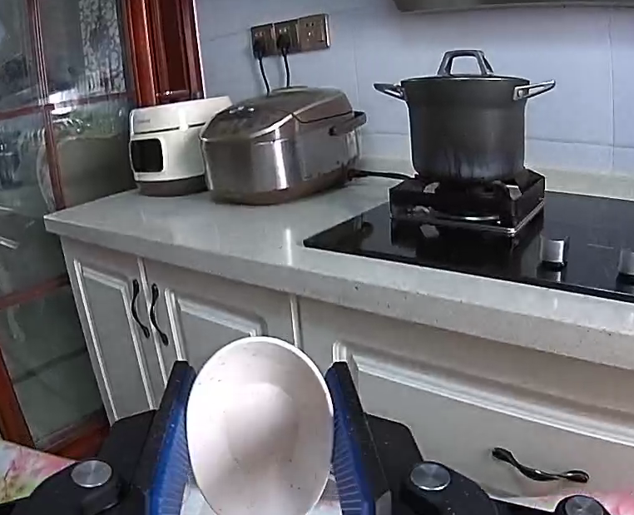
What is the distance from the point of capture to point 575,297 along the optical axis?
50.8 cm

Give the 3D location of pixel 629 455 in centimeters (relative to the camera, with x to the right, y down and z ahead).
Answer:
(36.0, 22.0, 47.3)

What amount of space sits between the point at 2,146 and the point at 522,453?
136.1 centimetres

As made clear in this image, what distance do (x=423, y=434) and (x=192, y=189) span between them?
784mm

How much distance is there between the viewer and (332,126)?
103.1 centimetres

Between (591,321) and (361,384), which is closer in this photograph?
(591,321)

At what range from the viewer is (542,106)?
952 millimetres

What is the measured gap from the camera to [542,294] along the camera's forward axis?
52.7 cm

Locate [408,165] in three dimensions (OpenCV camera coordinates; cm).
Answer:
(21.4, -21.3, 117.0)

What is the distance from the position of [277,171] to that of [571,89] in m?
0.62

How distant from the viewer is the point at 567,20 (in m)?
0.85

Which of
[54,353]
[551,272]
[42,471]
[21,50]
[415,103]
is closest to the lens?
[42,471]

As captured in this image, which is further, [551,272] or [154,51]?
[154,51]

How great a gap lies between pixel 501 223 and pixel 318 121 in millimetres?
452

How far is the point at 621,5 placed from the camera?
30.34 inches

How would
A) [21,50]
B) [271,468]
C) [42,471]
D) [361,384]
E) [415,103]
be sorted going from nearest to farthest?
[271,468]
[42,471]
[361,384]
[415,103]
[21,50]

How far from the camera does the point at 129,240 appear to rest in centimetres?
91.8

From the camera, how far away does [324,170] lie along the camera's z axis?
104.3 centimetres

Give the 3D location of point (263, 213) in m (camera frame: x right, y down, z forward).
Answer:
(-0.099, -0.082, 0.951)

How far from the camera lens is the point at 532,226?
73.0 cm

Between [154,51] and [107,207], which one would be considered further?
[154,51]

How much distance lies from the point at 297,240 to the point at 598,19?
0.73 meters

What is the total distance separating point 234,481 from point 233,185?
0.92 m
